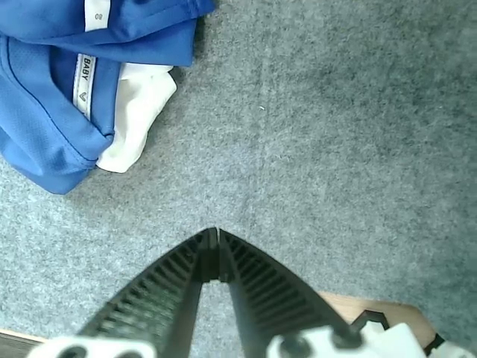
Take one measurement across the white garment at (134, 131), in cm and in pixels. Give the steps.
Physical span ≈ 7.6 cm
Edge pixels: (123, 173), (153, 65)
Apparent span = √((153 − 123)² + (173 − 65)²) = 112 px
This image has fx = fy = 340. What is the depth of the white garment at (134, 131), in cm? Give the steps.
Depth = focal length × physical span ÷ apparent span = 340 × 7.6 ÷ 112 = 23.1 cm
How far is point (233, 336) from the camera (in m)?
0.270
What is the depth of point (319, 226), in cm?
24.0
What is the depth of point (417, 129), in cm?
21.8
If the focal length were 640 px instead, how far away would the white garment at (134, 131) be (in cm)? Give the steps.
Depth = focal length × physical span ÷ apparent span = 640 × 7.6 ÷ 112 = 43.4 cm
